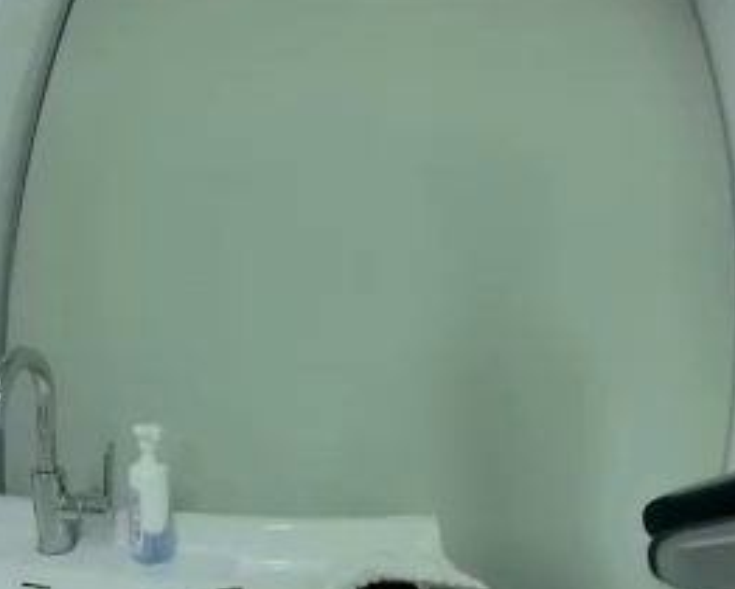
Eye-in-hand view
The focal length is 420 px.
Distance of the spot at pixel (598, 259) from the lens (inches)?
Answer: 32.4in
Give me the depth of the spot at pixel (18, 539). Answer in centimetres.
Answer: 39.8cm
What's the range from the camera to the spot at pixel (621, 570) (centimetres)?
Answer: 73.3cm
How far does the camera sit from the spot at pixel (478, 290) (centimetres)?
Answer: 76.5cm
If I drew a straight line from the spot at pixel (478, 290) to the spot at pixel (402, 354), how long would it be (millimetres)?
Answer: 184mm
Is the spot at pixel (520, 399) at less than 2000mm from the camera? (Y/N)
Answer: Y
